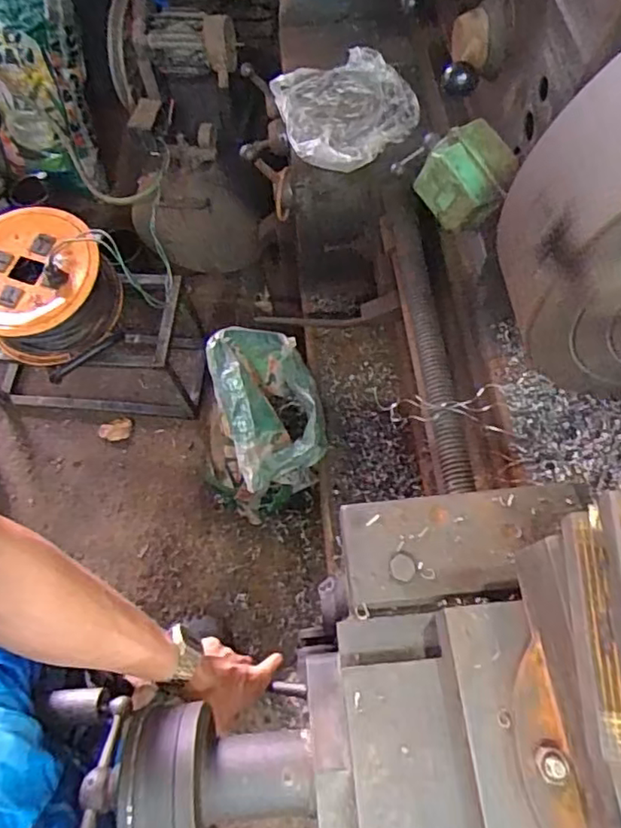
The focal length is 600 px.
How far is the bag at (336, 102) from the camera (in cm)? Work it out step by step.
Endpoints: (286, 139), (414, 91)
Physical size ≈ 21.2 cm
Apparent size = √((414 - 286)² + (139 - 91)²) = 137 px
Distance = focal length × physical size / apparent size = 600 × 21.2 / 137 = 92.8 cm
